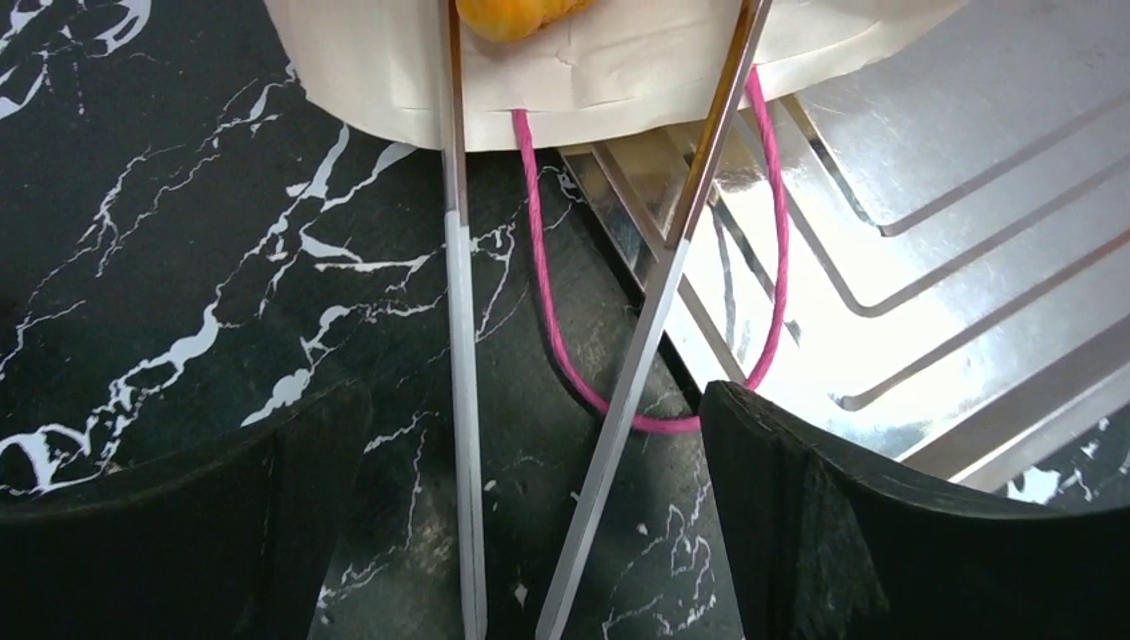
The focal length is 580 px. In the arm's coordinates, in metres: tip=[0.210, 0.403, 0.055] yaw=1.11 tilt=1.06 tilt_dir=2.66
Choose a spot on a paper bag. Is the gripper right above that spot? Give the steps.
Paper bag: at (609, 76)
Going straight down, the gripper lands at: (534, 400)
Gap right in the picture ≈ 0.024 m
Gap up in the picture ≈ 0.101 m
Picture right, in the arm's axes = (cos(yaw), sin(yaw)) = (cos(1.11), sin(1.11)) = (0.445, 0.896)
Picture up, in the arm's axes = (-sin(yaw), cos(yaw)) = (-0.896, 0.445)
Move = gap right * picture right + gap up * picture up = 0.024 * (0.445, 0.896) + 0.101 * (-0.896, 0.445) = (-0.080, 0.066) m
New position = tip + move = (0.210, 0.403) + (-0.080, 0.066) = (0.130, 0.469) m
Distance to move = sqrt((-0.080)^2 + 0.066^2) = 0.104 m
Lined up (within 0.02 m)? 0.104 >= 0.02, so no
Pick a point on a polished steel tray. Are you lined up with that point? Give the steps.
Polished steel tray: at (954, 359)
Going straight down, the gripper lands at: (534, 400)
Gap right in the picture ≈ 0.144 m
Gap up in the picture ≈ 0.013 m
Picture right, in the arm's axes = (cos(yaw), sin(yaw)) = (cos(1.11), sin(1.11)) = (0.445, 0.896)
Picture up, in the arm's axes = (-sin(yaw), cos(yaw)) = (-0.896, 0.445)
Move = gap right * picture right + gap up * picture up = 0.144 * (0.445, 0.896) + 0.013 * (-0.896, 0.445) = (0.052, 0.135) m
New position = tip + move = (0.210, 0.403) + (0.052, 0.135) = (0.262, 0.538) m
Distance to move = sqrt(0.052^2 + 0.135^2) = 0.145 m
Lined up (within 0.02 m)? 0.145 >= 0.02, so no
